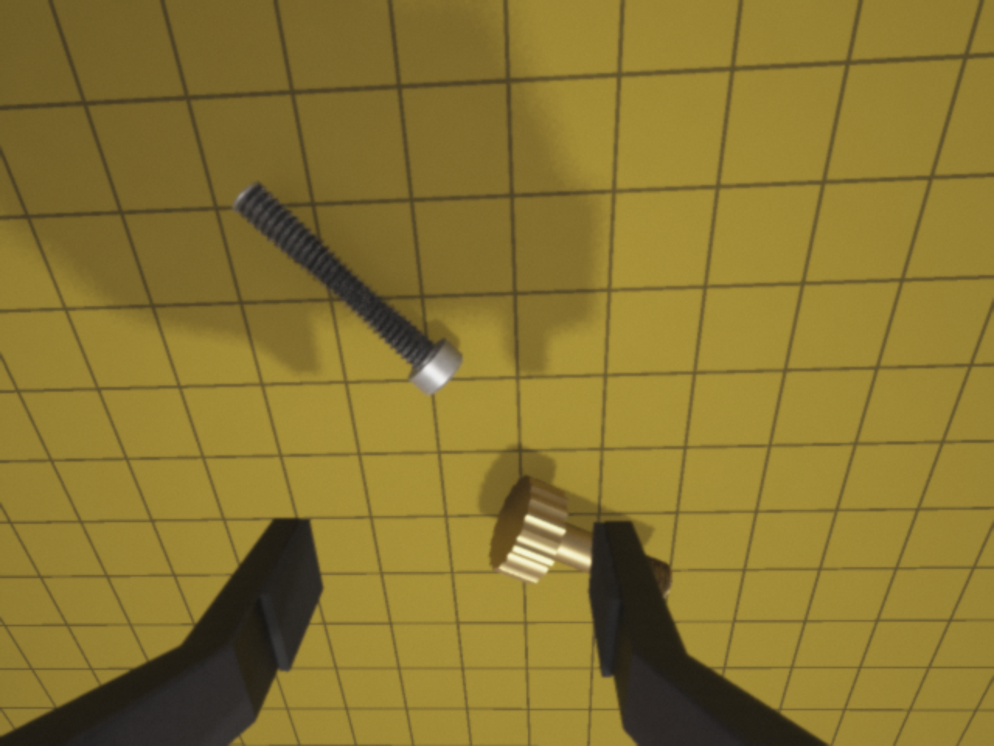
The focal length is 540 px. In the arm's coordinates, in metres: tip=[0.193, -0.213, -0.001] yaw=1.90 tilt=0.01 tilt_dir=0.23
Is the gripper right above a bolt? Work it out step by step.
Bolt: at (541, 532)
Going straight down, the gripper lands at: (474, 406)
Error right in the picture ≈ 0.016 m
Error up in the picture ≈ -0.020 m
Picture right, in the arm's axes = (cos(yaw), sin(yaw)) = (cos(1.90), sin(1.90)) = (-0.323, 0.946)
Picture up, in the arm's axes = (-sin(yaw), cos(yaw)) = (-0.946, -0.323)
Move = error right × picture right + error up × picture up = 0.016 × (-0.323, 0.946) + (-0.020) × (-0.946, -0.323) = (0.014, 0.022) m
Target = tip + move = (0.193, -0.213) + (0.014, 0.022) = (0.207, -0.191) m
Length of the move = √(0.014² + 0.022²) = 0.026 m
Lined up (within 0.02 m)? 0.026 ≥ 0.02, so no
